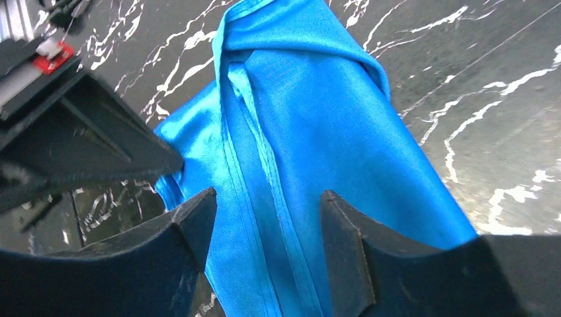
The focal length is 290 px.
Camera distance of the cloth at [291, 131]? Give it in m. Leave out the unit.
0.171
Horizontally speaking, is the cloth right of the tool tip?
yes
